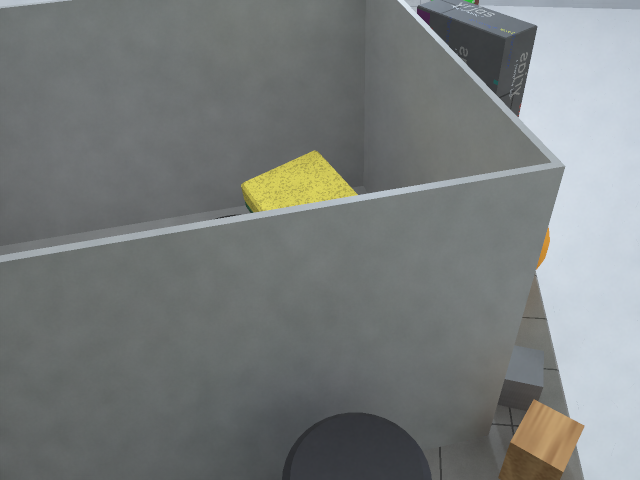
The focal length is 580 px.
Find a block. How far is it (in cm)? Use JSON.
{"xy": [523, 378], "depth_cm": 39.4}
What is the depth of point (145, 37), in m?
0.468
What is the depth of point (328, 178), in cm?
42.2
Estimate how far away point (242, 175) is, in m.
0.572
